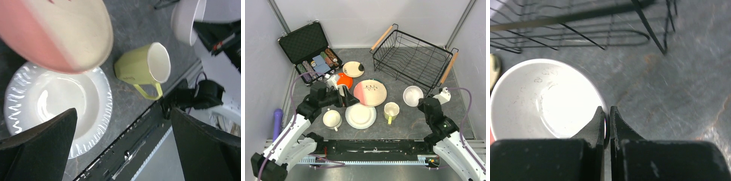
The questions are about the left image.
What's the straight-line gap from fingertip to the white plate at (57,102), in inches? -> Measured at the fingertips, my distance to the white plate at (57,102) is 7.1 inches.
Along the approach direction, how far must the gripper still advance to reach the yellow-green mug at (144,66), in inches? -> The approach depth from the fingertips to the yellow-green mug at (144,66) is about 6.0 inches.
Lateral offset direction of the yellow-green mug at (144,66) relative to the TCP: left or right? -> The yellow-green mug at (144,66) lies to the gripper's right.
